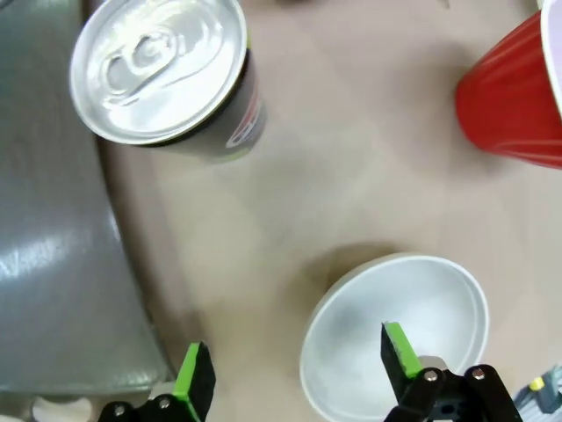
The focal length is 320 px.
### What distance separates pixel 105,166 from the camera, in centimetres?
18 centimetres

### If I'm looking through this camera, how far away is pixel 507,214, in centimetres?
19 centimetres

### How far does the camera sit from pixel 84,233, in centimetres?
18 centimetres

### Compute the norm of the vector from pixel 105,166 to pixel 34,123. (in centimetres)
7 centimetres

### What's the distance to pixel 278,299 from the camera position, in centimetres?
20 centimetres

